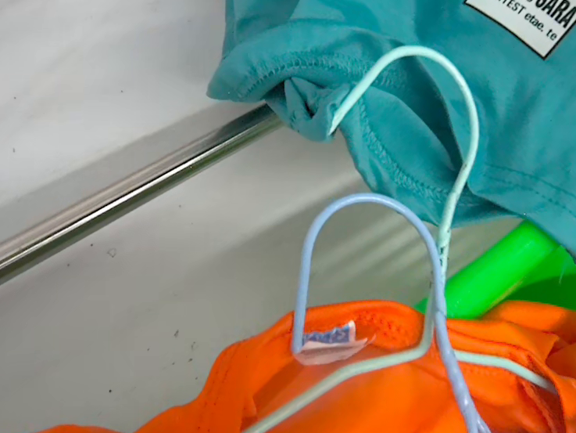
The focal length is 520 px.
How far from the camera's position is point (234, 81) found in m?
0.233

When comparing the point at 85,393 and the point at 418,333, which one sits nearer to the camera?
the point at 418,333

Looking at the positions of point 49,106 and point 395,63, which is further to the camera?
point 49,106

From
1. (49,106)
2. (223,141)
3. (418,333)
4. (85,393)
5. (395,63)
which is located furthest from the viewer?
(49,106)

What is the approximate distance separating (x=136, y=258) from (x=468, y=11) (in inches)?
7.89

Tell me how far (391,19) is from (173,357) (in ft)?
0.611

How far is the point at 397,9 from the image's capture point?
24.4 cm

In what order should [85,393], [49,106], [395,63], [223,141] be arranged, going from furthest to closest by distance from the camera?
[49,106] > [223,141] > [85,393] > [395,63]

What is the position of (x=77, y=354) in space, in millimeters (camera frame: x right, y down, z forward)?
(-99, 60, 256)

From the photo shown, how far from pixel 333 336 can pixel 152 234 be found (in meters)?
0.143

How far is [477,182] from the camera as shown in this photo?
231 millimetres

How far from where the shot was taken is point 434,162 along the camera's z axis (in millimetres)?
231

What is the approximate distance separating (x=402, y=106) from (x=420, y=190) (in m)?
0.035

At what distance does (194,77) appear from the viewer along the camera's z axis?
0.327m

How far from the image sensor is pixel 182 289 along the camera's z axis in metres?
0.278

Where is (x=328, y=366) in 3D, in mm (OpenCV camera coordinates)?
(13, 44, 171)

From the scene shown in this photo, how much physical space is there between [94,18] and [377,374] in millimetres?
269

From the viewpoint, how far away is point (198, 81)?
1.073ft

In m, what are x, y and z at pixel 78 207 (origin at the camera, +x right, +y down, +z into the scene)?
(-0.096, -0.005, 0.246)

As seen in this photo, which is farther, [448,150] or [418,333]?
[448,150]

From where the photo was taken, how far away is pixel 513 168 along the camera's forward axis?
231 millimetres

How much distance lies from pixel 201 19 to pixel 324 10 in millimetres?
140

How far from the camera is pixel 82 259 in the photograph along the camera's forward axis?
272 millimetres
